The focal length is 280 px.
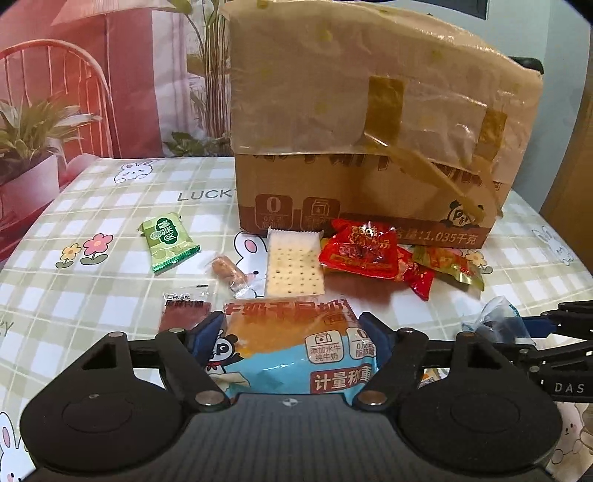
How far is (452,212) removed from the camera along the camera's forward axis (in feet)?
0.821

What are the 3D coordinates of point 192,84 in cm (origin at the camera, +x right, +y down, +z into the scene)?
(-25.4, -41.9, 56.8)

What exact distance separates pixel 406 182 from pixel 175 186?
0.302 metres

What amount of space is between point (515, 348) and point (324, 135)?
0.640 feet

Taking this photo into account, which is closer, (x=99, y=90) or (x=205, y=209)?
(x=205, y=209)

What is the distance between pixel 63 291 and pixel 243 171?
0.227m

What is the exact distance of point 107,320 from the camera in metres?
0.198

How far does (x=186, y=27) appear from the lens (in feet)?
1.509

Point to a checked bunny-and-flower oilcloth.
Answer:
(93,208)

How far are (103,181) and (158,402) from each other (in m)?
0.463

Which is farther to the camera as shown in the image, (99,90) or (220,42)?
(220,42)

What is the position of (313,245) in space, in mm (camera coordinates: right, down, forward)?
(18, -6, 254)

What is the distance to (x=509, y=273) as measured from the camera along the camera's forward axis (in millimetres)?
264

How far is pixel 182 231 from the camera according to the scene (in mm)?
264

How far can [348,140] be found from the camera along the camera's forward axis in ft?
0.685

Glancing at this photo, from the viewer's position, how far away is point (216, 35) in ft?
1.746

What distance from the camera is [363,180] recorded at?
0.769 feet

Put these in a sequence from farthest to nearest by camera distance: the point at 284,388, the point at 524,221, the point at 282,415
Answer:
the point at 524,221, the point at 284,388, the point at 282,415
